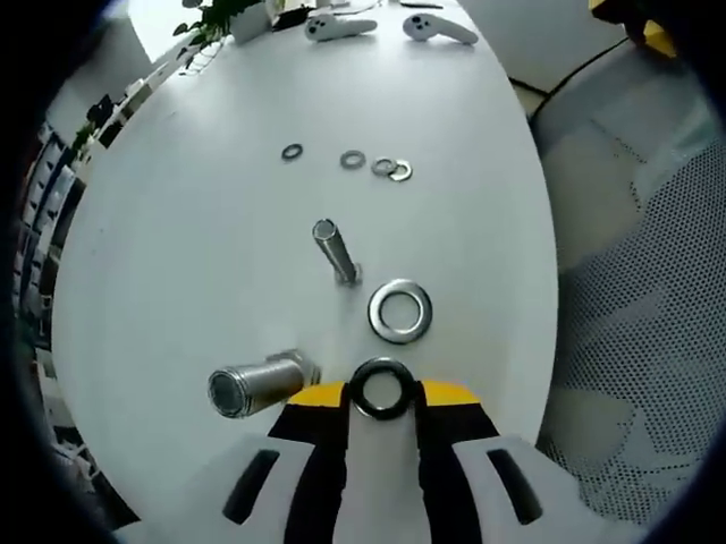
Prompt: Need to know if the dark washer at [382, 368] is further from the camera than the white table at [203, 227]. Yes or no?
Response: No

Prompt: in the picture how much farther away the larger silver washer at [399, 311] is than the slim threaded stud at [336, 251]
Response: 4.1 centimeters

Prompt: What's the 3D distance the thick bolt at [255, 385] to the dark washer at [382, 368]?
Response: 7.2 centimeters

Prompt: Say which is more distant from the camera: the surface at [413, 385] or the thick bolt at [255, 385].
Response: The surface at [413, 385]

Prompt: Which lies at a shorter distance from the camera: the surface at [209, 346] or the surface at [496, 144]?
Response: The surface at [209, 346]

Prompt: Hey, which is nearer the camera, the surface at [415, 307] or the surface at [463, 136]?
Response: The surface at [415, 307]

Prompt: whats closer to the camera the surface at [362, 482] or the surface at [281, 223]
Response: The surface at [362, 482]

